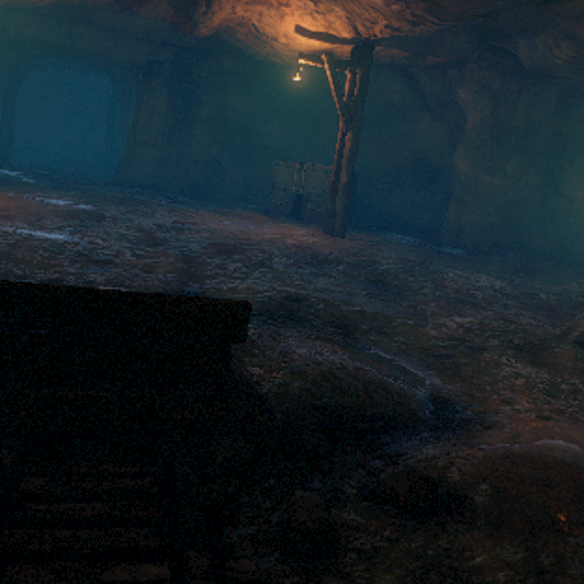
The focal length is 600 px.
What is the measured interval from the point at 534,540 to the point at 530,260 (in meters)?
12.7

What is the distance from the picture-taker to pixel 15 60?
854 inches

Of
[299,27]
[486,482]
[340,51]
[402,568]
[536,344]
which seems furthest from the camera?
[340,51]

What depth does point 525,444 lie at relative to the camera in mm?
3386

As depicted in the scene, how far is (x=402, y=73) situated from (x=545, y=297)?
1126 cm

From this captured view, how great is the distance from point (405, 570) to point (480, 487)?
2.24 ft

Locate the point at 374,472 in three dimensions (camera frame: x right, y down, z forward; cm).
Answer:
(41, 89, 312)

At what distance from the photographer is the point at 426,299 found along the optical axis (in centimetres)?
813

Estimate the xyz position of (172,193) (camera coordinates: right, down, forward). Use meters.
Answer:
(-4.20, -3.55, 20.75)

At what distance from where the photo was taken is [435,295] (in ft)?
27.7

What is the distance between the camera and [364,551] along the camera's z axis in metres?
2.47

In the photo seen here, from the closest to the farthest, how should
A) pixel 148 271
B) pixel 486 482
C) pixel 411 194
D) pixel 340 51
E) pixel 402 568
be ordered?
pixel 402 568 → pixel 486 482 → pixel 148 271 → pixel 340 51 → pixel 411 194

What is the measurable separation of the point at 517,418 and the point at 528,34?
37.9 feet

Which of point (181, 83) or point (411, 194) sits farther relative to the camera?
point (181, 83)

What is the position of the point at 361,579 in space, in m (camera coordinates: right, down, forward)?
(0.25, 1.02, 2.29)

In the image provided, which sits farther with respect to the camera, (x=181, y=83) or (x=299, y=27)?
(x=181, y=83)

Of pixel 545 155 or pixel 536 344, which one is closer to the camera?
pixel 536 344

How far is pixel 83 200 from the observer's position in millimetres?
14006

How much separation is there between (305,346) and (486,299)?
4978 mm

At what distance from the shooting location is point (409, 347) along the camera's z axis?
224 inches

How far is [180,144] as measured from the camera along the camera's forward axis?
69.7 feet

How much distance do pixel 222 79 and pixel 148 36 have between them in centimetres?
290

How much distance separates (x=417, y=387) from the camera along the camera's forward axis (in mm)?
4530
